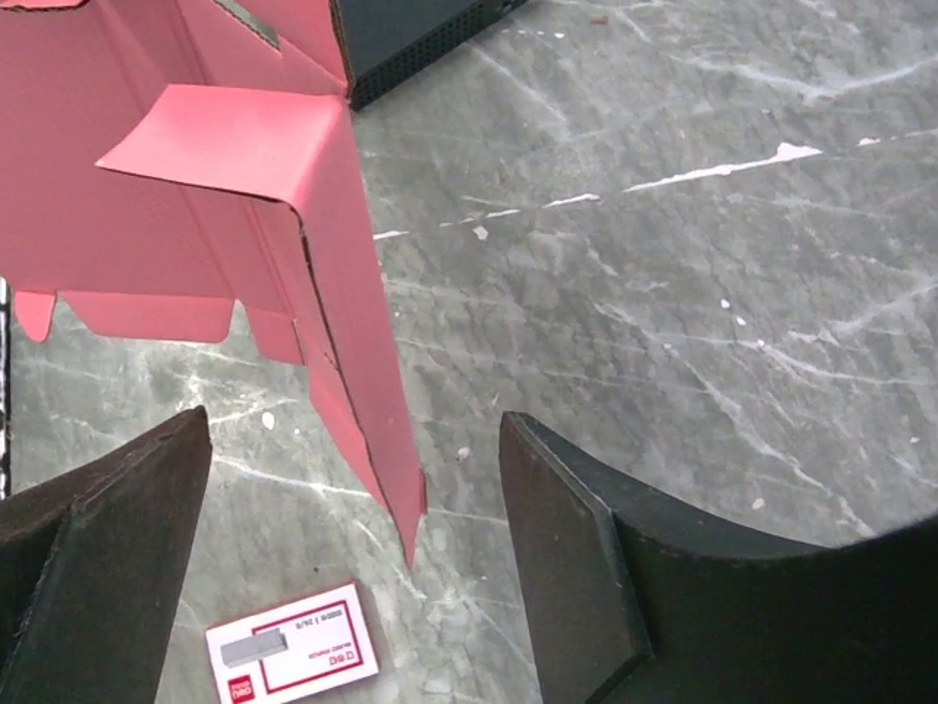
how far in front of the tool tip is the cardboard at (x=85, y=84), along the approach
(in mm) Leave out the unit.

61

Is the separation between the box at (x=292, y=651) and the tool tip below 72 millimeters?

No

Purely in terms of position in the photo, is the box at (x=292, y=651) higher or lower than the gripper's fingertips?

Lower

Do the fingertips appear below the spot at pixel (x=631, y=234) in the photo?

Yes

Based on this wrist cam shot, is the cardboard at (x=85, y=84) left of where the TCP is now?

Yes

